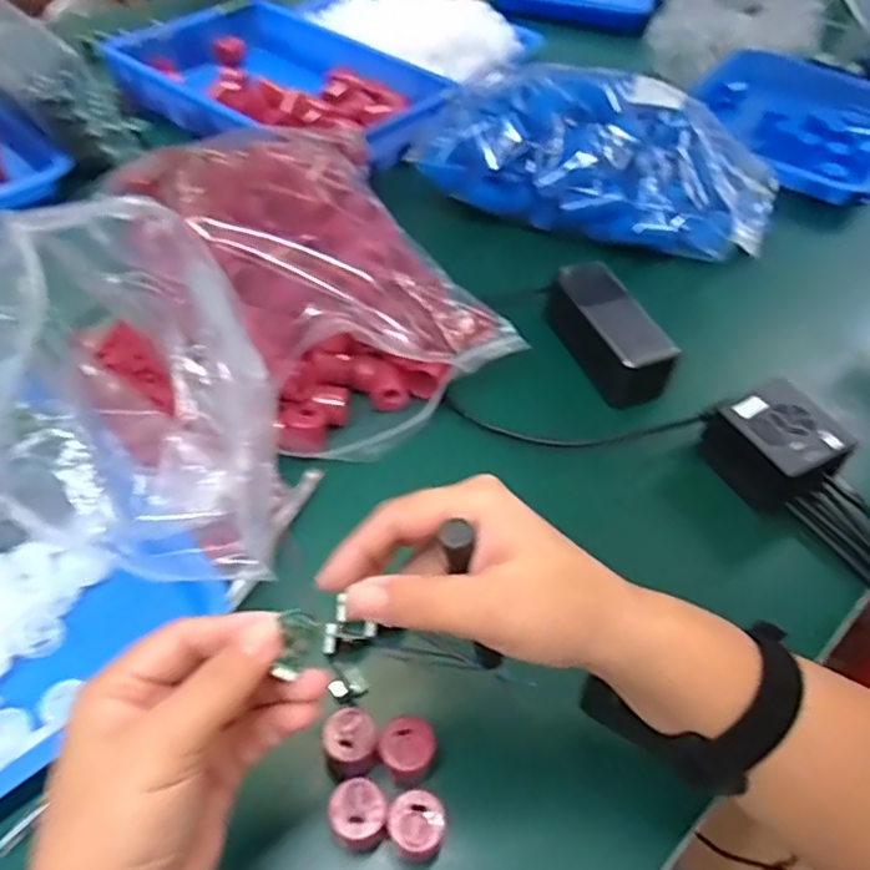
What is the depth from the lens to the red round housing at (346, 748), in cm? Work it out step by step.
Edges: (348, 706), (348, 778)
Actual size across the view ≈ 3.9 cm
Apparent size = 778 - 706 = 72 px
Focal length ≈ 700 px
Depth = focal length · actual size / apparent size = 700 · 3.9 / 72 = 37.9 cm
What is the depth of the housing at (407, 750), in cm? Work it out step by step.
Edges: (406, 715), (406, 785)
Actual size across the view ≈ 3.8 cm
Apparent size = 785 - 715 = 70 px
Depth = focal length · actual size / apparent size = 700 · 3.8 / 70 = 38.0 cm
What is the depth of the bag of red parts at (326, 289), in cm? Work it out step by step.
Edges: (160, 148), (372, 460)
Actual size across the view ≈ 31.8 cm
Apparent size = √((372 - 160)² + (460 - 148)²) = 377 px
Depth = focal length · actual size / apparent size = 700 · 31.8 / 377 = 59.0 cm
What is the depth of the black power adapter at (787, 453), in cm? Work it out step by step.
Edges: (727, 401), (815, 488)
Actual size across the view ≈ 9.3 cm
Apparent size = √((815 - 727)² + (488 - 401)²) = 124 px
Depth = focal length · actual size / apparent size = 700 · 9.3 / 124 = 52.5 cm
